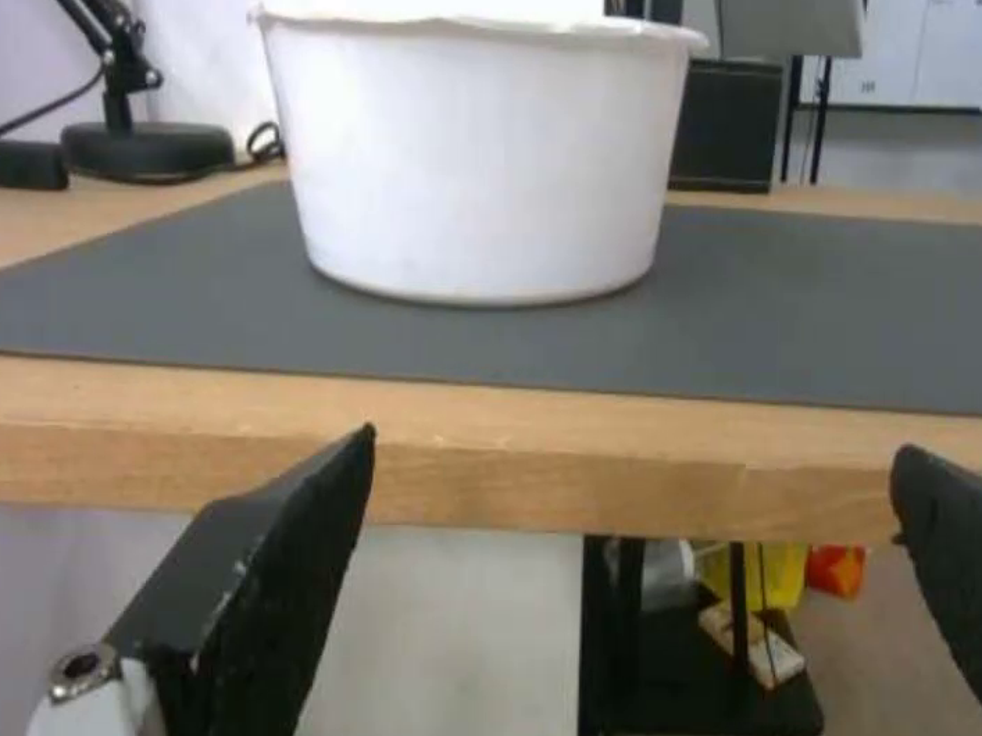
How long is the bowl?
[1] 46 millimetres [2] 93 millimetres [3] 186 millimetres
3

